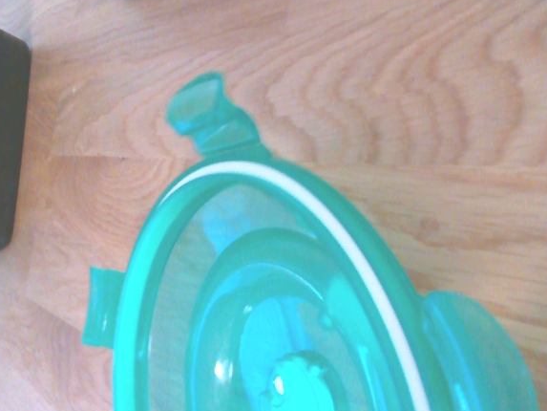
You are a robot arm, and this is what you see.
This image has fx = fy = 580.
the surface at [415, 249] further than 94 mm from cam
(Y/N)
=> Y
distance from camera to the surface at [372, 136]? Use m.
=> Approximately 0.184 m
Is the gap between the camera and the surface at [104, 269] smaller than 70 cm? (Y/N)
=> Y
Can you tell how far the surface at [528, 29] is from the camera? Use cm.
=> Approximately 14.8 cm
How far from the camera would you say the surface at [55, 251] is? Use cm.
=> Approximately 37.0 cm
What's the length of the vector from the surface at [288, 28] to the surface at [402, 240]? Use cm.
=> Approximately 9.7 cm
